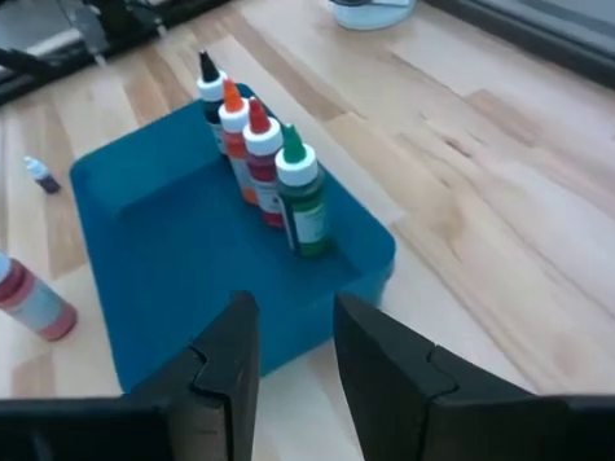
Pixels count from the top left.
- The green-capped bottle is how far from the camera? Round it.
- About 27 centimeters.
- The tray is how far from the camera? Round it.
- About 39 centimeters.
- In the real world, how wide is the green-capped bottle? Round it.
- About 3 centimeters across.
